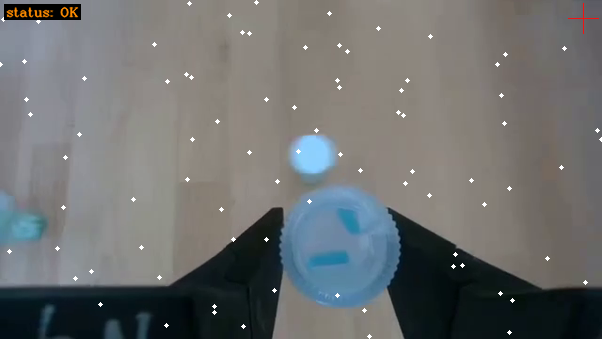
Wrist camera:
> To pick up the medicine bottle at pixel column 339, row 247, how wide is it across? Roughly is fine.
3 cm
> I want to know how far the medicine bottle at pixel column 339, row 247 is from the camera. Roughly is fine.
8 cm
